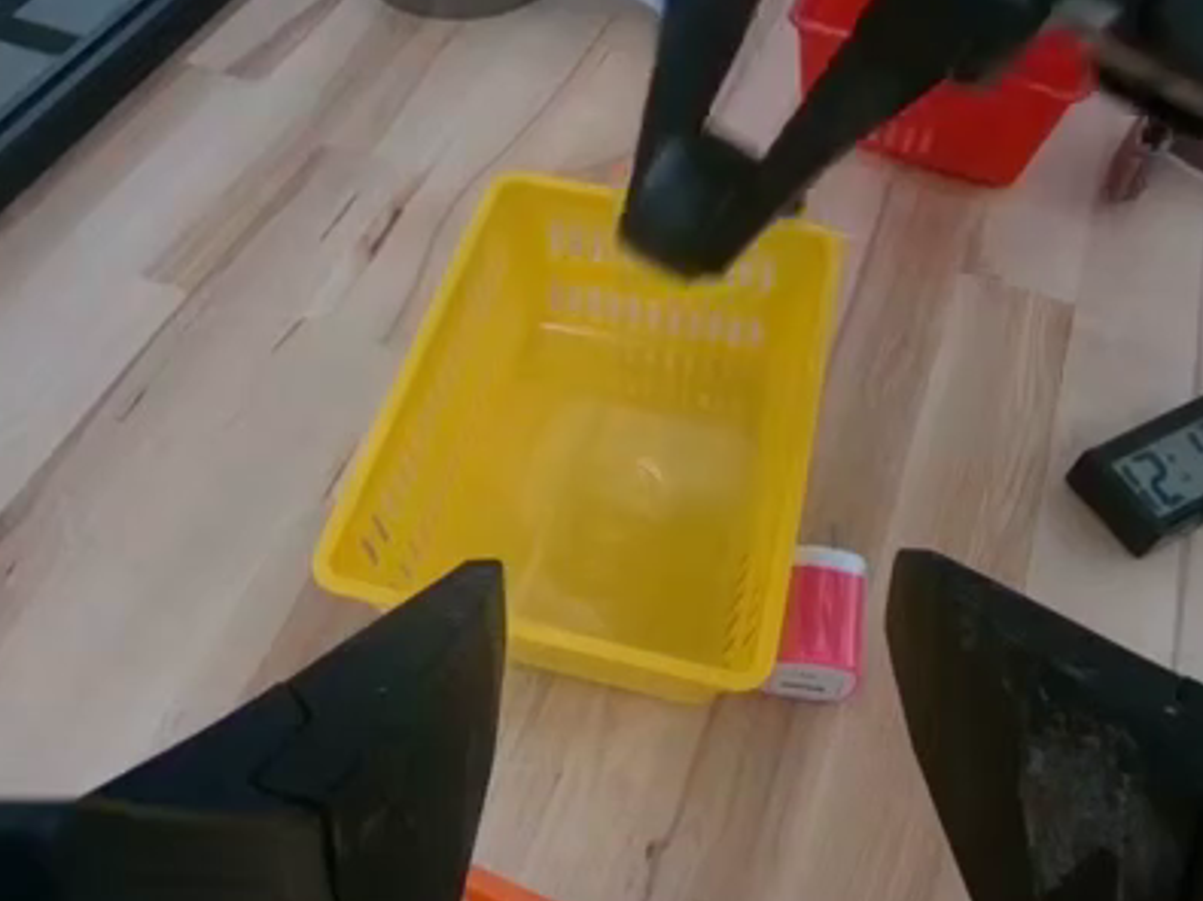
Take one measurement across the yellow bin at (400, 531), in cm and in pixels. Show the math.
True size ≈ 11.3 cm
Edge pixels: (393, 382), (809, 474)
Size in the image = √((809 - 393)² + (474 - 382)²) = 426 px
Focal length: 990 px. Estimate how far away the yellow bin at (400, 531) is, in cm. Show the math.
Distance = focal length × true size / size in the image = 990 × 11.3 / 426 = 26.3 cm
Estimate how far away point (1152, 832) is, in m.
0.063
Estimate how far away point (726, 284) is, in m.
0.324
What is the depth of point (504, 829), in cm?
25.9
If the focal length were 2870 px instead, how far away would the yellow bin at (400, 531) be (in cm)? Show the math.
Distance = focal length × true size / size in the image = 2870 × 11.3 / 426 = 76.1 cm
